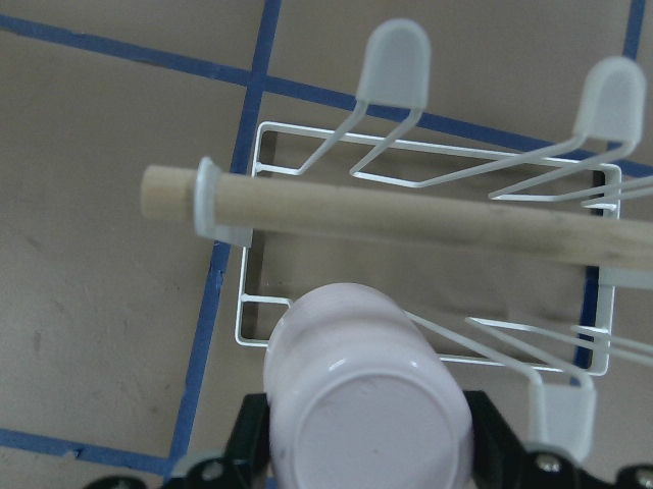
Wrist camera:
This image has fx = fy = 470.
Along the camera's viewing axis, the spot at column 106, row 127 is 11.2in out.
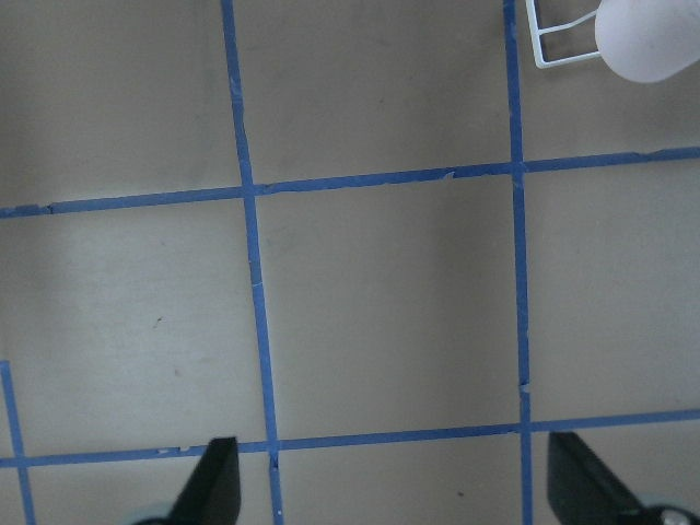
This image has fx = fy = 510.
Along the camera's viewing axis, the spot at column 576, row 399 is 18.8in out.
